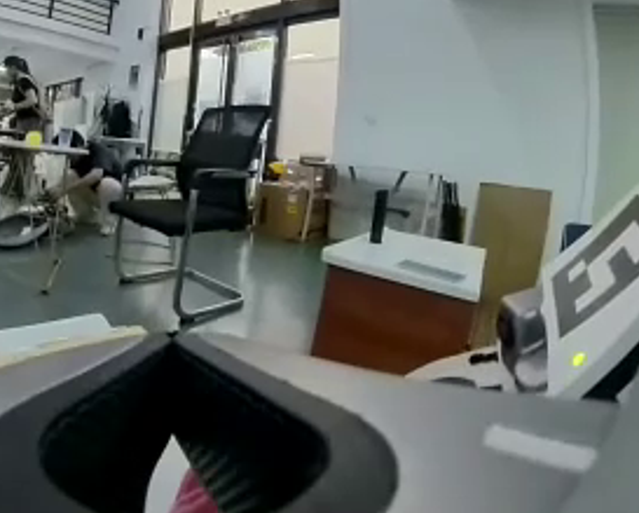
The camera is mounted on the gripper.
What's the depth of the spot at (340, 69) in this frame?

It's 3.467 m away.

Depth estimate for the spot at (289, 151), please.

4.311 m.

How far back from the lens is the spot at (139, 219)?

Approximately 1.288 m.

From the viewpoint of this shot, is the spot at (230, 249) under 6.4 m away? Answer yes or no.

Yes

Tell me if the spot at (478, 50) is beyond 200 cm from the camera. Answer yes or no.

Yes

